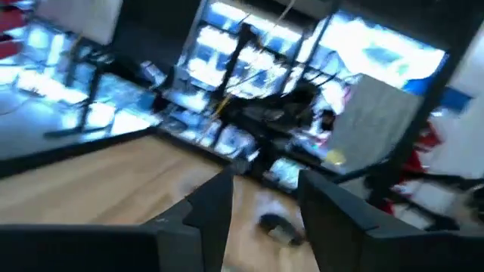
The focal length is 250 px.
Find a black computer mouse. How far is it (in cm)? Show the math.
Position in the image: (276, 226)
Endpoints: (260, 216), (302, 242)
Apparent size = sqrt((302 - 260)^2 + (242 - 216)^2) = 49 px
Physical size: about 9.8 cm
Depth = focal length * physical size / apparent size = 250 * 9.8 / 49 = 50.0 cm
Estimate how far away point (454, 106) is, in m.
2.30
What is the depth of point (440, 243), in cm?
3.6
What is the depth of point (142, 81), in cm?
246.4
